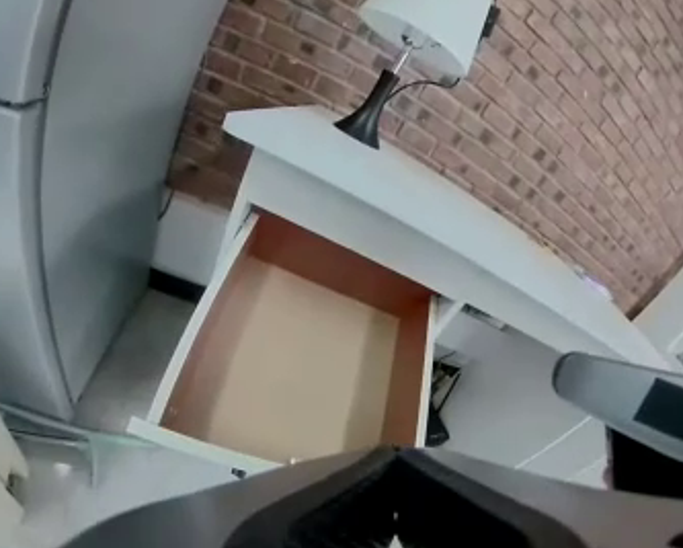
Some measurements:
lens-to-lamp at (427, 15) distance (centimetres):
37.4
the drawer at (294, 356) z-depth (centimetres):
44.3
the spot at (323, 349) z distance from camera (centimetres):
46.2
